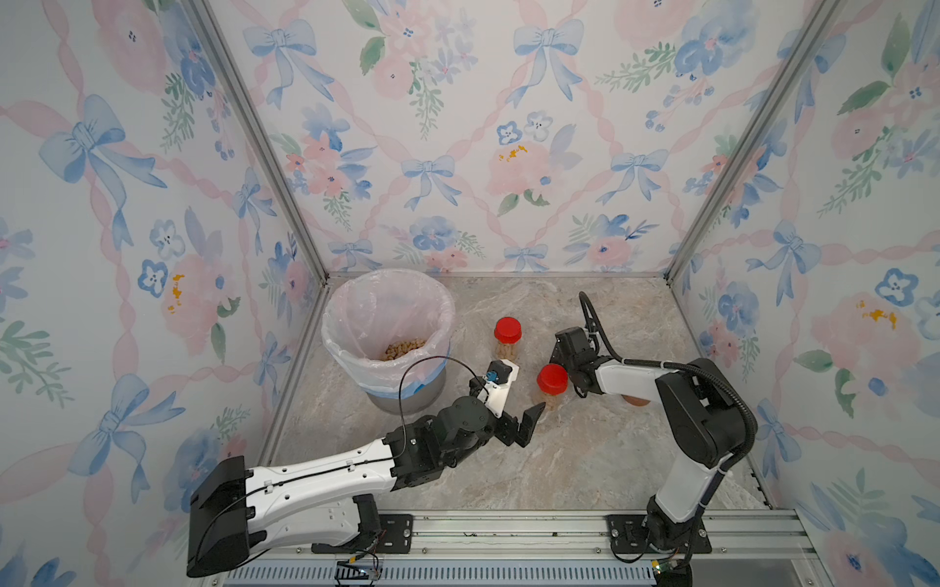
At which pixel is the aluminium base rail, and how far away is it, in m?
(460, 536), 0.770 m
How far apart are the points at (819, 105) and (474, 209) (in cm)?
79.0
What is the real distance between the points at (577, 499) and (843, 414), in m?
0.523
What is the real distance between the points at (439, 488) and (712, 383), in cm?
58.9
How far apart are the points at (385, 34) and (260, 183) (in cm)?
46.7
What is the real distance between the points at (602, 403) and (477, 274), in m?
0.570
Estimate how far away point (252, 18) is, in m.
0.726
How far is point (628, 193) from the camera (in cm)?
104.1
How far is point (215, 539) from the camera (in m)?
0.401
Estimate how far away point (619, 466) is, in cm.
85.1
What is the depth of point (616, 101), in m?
0.852
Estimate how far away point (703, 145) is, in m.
0.925
